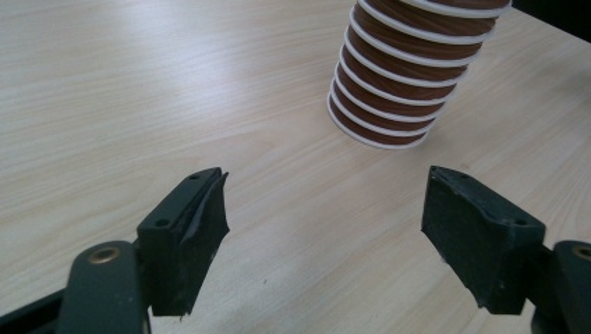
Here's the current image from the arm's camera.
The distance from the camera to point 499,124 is 0.271 metres.
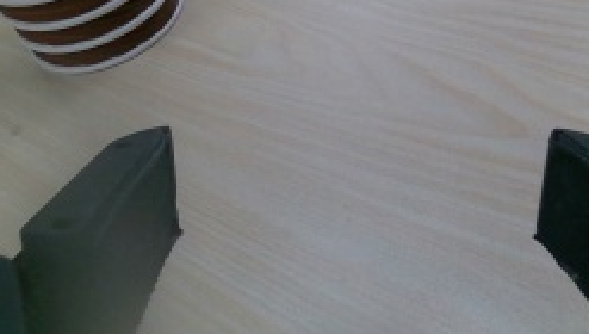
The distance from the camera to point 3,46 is 0.283 metres.
